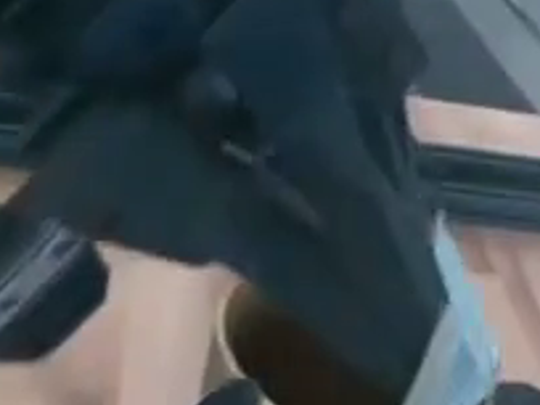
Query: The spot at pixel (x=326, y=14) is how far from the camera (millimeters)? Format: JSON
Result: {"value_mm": 164}
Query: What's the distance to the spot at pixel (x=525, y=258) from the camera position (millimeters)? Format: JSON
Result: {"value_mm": 579}
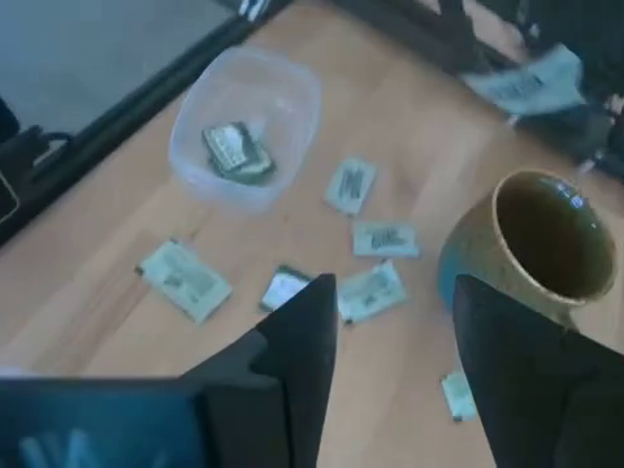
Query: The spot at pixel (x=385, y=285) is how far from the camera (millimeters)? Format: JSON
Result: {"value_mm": 348}
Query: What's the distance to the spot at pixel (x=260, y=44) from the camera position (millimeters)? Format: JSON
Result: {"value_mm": 449}
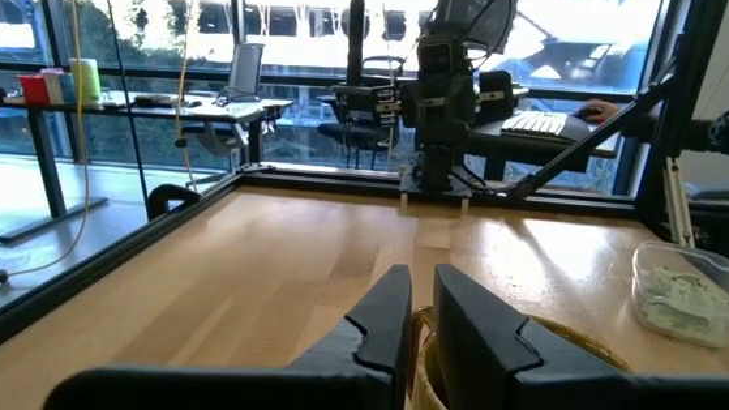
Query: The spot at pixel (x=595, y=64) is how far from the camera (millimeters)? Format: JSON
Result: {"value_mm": 3181}
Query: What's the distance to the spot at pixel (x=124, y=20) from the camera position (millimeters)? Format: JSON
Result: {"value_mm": 3378}
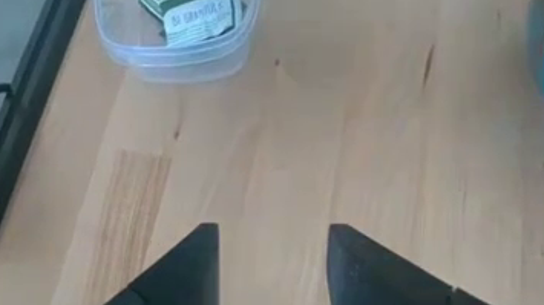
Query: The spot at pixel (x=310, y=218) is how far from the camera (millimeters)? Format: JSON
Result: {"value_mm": 269}
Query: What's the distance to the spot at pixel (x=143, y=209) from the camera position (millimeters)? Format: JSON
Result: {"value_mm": 277}
